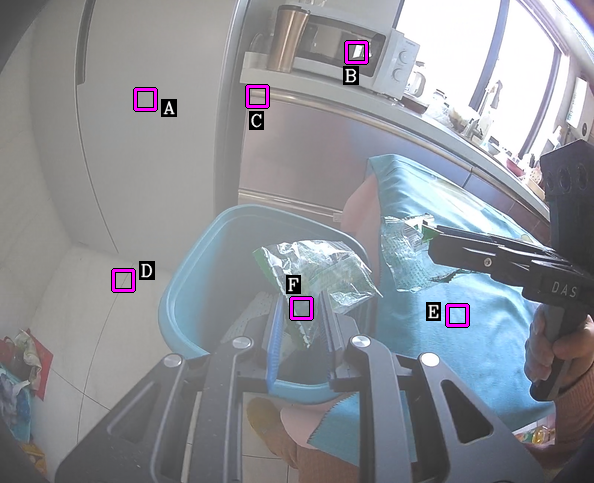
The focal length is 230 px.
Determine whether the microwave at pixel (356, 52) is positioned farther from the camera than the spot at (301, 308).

yes

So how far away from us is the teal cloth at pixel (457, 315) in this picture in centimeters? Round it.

about 16 centimetres

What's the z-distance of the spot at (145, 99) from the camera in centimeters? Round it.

about 39 centimetres

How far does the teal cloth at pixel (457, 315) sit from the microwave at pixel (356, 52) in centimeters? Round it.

about 74 centimetres

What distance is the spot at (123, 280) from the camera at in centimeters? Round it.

about 78 centimetres

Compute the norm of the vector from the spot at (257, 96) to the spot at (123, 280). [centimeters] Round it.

about 92 centimetres

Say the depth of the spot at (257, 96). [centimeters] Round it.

about 49 centimetres

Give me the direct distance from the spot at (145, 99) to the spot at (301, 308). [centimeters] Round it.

about 60 centimetres

